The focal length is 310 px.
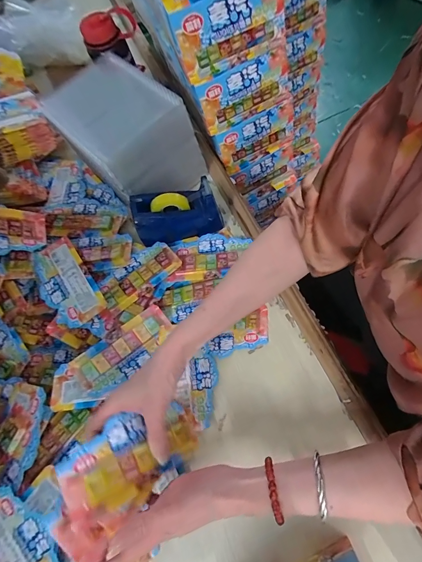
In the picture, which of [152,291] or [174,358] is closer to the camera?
[174,358]

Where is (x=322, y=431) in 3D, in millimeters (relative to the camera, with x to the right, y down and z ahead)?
(149, 200, 378)

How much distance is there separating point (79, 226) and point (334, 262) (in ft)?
1.42

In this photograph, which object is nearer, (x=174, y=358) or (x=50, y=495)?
(x=174, y=358)

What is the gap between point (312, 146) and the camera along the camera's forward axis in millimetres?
909

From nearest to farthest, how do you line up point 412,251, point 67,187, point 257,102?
1. point 412,251
2. point 257,102
3. point 67,187

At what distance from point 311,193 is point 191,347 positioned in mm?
218

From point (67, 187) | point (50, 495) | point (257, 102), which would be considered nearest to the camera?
point (50, 495)

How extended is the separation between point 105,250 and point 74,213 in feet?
0.37

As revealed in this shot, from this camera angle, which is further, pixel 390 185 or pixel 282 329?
pixel 282 329

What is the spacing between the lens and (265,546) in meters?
0.35

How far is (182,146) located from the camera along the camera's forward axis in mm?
509

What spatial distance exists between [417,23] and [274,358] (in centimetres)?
213.3

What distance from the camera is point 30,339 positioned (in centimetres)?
52.0

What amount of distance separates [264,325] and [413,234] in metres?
0.27

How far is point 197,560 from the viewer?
0.36 metres

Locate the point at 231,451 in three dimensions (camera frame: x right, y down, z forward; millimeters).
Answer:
(30, 227, 392)

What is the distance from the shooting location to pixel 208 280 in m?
0.49

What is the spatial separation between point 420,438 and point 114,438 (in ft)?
1.02

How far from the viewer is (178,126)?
476mm

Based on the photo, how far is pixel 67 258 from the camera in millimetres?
522

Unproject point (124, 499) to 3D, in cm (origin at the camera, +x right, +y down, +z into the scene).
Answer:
(-8.4, 22.0, 31.1)

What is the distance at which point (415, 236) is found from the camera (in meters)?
0.21
